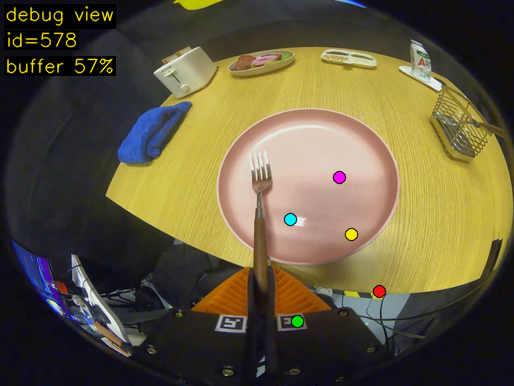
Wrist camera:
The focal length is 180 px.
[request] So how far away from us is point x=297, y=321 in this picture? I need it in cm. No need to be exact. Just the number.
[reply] 6
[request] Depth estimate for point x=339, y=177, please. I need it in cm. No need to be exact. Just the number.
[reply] 17
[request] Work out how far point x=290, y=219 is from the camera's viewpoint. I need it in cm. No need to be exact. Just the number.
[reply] 17
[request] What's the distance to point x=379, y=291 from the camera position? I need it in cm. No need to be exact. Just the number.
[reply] 11
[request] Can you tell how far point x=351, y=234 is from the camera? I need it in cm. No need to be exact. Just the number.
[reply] 14
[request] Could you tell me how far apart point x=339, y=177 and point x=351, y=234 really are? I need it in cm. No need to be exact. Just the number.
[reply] 7
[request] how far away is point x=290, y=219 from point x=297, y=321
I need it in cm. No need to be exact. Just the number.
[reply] 12
